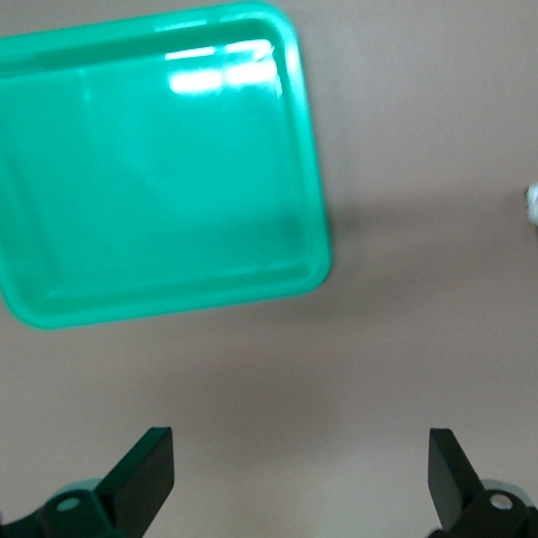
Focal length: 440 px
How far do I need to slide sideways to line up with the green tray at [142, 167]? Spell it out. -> Seventeen centimetres to the left
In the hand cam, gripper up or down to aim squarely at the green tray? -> Up
